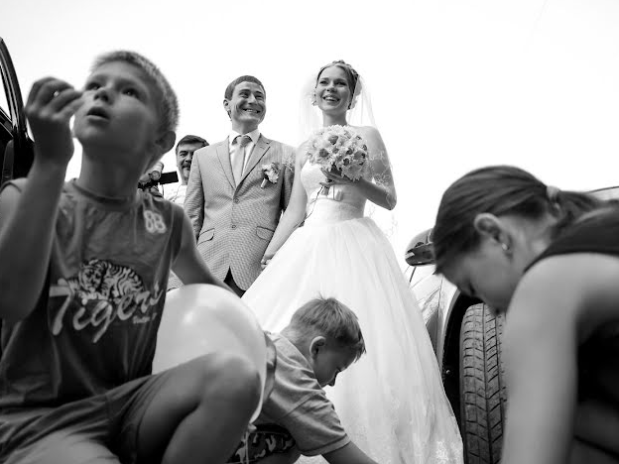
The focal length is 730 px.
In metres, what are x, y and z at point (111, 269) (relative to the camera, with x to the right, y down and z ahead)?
(-0.42, 0.08, 1.57)

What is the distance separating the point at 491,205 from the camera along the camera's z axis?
1.33 meters

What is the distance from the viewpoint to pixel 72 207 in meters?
1.58

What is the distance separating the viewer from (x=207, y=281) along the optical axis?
1.82 m

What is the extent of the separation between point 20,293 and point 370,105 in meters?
3.41

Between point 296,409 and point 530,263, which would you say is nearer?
point 530,263

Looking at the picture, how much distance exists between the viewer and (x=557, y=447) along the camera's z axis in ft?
3.33

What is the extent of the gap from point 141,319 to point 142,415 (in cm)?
22

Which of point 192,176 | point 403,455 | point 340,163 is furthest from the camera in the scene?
point 192,176

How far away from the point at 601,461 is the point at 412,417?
170 centimetres

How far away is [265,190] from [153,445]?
2.92 meters

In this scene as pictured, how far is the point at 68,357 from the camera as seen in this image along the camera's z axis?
1502 mm

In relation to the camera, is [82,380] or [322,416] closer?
[82,380]

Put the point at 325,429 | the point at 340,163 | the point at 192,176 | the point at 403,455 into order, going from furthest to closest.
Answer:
the point at 192,176
the point at 340,163
the point at 403,455
the point at 325,429

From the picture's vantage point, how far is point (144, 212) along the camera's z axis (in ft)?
5.52

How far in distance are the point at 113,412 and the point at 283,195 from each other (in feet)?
9.81

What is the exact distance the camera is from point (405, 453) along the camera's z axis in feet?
9.62

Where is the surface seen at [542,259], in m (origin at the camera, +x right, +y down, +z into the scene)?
(0.36, 0.04, 1.12)

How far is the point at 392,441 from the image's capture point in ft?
9.55

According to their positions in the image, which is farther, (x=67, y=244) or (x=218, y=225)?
(x=218, y=225)

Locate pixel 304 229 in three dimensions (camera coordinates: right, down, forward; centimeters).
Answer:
(-3, -1, 383)

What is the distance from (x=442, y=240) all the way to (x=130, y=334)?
71 cm

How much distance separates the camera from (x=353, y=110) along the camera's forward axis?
4565 mm
